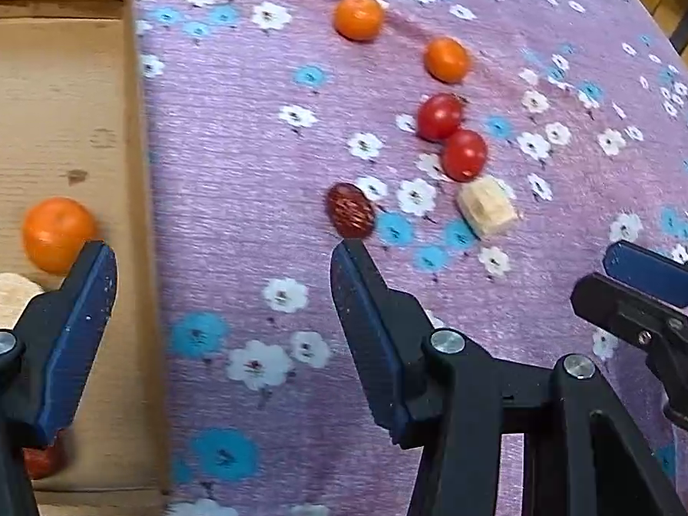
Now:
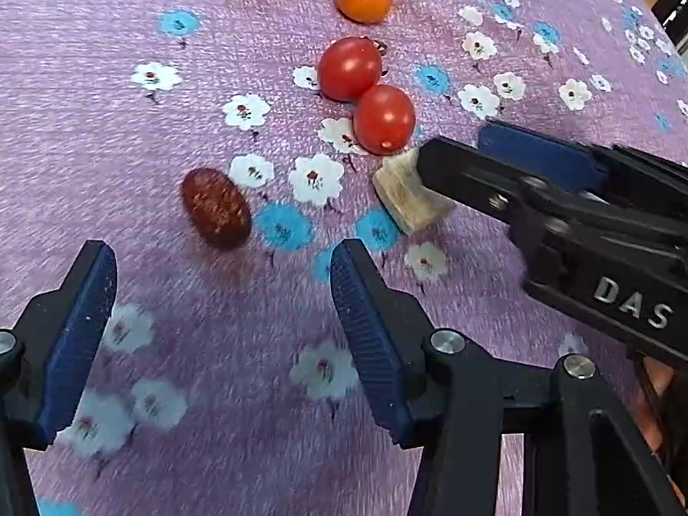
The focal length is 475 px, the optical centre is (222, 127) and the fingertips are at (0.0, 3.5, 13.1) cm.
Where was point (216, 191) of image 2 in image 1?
[355, 199]
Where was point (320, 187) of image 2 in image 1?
[419, 203]
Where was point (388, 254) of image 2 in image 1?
[468, 253]
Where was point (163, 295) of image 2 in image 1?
[312, 272]
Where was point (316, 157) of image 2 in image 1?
[416, 181]
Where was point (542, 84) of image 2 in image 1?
[584, 133]
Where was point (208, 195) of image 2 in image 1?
[350, 202]
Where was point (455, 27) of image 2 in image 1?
[517, 86]
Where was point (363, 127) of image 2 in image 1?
[450, 161]
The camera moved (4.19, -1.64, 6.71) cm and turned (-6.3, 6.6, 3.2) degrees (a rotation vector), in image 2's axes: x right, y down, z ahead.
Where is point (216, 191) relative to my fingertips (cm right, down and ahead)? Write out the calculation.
Match in image 1: (355, 199)
Lens distortion: small
Without the rotation = (355, 199) rotated by (6.3, -6.6, -3.2) degrees = (299, 139)
Shift in x = 299 − 216 = 83 px
Pixels from centre = 299 − 222 = 77 px
Depth = (focal length × move right − pixels from centre × move ahead) / shift = (475 × 4.19 − 77 × 6.71) / 83 = (1990.25 − 516.67) / 83 = 1473.58 / 83 = 17.8 cm
Right of the camera = (x − centre x) × depth / focal length = (216 − 222) × 17.8 / 475 = -0.2 cm
Down from the camera = (y − centre y) × depth / focal length = (191 − 127) × 17.8 / 475 = 2.4 cm
From the fingertips = (right, down, depth) − fingertips = (-0.2, 2.4, 17.8) − (0.0, 3.5, 13.1) = (-0.2, -1.1, 4.7) cm
If I closed now, would that point be between the fingertips? no
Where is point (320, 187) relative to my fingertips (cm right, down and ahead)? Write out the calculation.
Match in image 1: (419, 203)
Lens distortion: too large to triangulate
Depth by eye ≈ 19.7 cm
Right of the camera = (x − centre x) × depth / focal length = (320 − 222) × 19.7 / 475 = 4.1 cm
Down from the camera = (y − centre y) × depth / focal length = (187 − 127) × 19.7 / 475 = 2.5 cm
From the fingertips = (right, down, depth) − fingertips = (4.1, 2.5, 19.7) − (0.0, 3.5, 13.1) = (4.1, -1.0, 6.6) cm
If I closed now, would that point be between the fingertips? no
